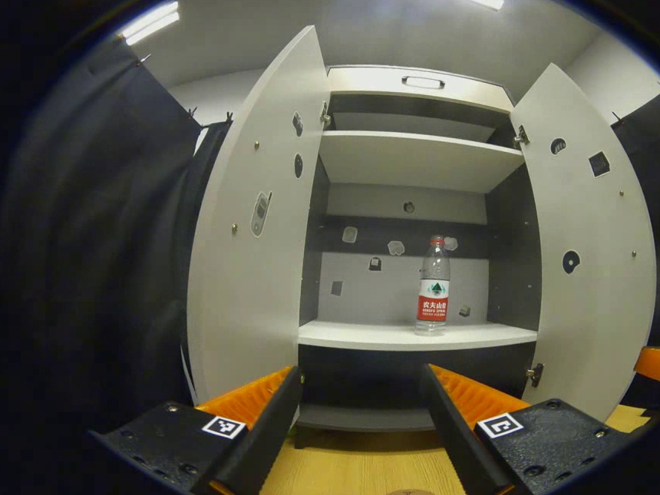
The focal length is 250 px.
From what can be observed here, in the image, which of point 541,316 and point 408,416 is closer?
point 541,316

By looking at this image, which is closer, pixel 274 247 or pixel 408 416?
pixel 274 247

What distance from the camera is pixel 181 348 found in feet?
2.410

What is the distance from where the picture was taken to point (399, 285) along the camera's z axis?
63.4 cm

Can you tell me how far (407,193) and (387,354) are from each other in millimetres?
511

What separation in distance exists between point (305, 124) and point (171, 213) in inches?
29.02

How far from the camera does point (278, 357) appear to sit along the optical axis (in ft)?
0.962

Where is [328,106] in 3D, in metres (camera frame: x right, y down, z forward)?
(-0.015, -0.382, 0.498)

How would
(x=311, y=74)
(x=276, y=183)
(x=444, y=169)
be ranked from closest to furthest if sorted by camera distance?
(x=276, y=183) < (x=311, y=74) < (x=444, y=169)

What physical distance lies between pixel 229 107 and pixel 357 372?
148.5 cm

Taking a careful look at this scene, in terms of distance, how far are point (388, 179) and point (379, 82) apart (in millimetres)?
306

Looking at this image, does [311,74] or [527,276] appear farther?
[527,276]

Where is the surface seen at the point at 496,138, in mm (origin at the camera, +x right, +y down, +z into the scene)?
(443, -347, 494)

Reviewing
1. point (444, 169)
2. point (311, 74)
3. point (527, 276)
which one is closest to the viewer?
point (311, 74)

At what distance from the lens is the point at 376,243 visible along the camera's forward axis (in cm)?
65.8

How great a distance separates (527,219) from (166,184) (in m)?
1.149

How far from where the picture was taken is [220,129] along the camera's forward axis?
100.3cm

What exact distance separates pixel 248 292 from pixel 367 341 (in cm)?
24.7

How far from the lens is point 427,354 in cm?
55.8

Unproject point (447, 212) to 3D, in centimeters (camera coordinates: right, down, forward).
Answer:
(33.7, -11.8, 64.4)

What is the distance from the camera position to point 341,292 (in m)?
0.650

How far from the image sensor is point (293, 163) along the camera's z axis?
325 mm

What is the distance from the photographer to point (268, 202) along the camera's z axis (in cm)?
26.5
